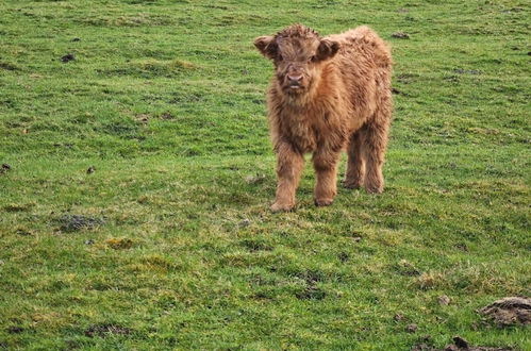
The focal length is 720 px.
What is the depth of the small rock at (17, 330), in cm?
686.3
